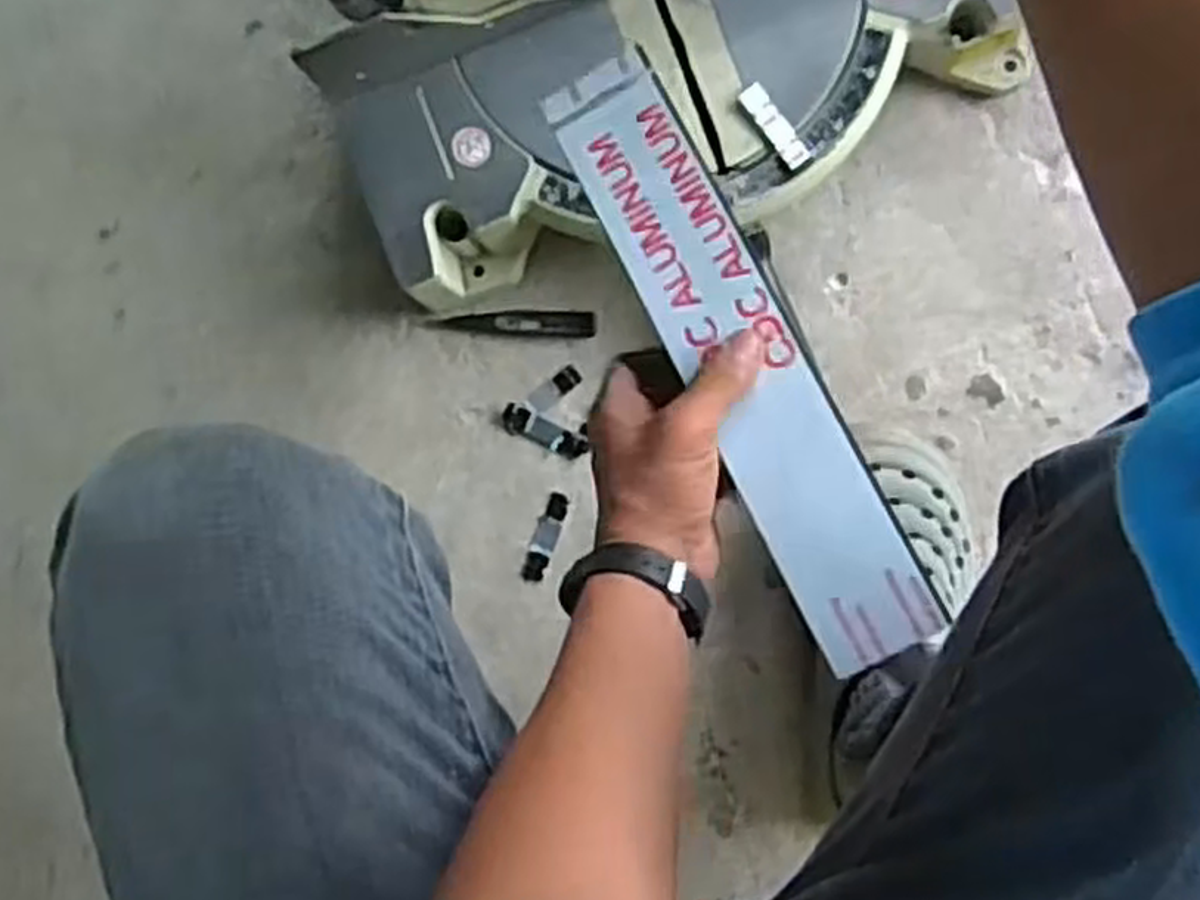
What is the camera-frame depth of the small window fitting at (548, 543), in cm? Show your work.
Opposite edges: (562, 492), (528, 583)
Real size across the view ≈ 7.0 cm
Apparent size = sqrt((562 - 528)^2 + (583 - 492)^2) = 97 px
Focal length ≈ 1120 px
Distance from the camera = focal length * real size / apparent size = 1120 * 7.0 / 97 = 80.8 cm
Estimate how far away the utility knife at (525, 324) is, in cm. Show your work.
Opposite edges: (435, 324), (596, 324)
Real size across the view ≈ 11.7 cm
Apparent size = 596 - 435 = 161 px
Distance from the camera = focal length * real size / apparent size = 1120 * 11.7 / 161 = 81.4 cm
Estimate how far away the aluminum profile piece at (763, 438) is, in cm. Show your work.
Opposite edges: (575, 83), (903, 654)
Real size across the view ≈ 33.4 cm
Apparent size = sqrt((903 - 575)^2 + (654 - 83)^2) = 659 px
Distance from the camera = focal length * real size / apparent size = 1120 * 33.4 / 659 = 56.8 cm
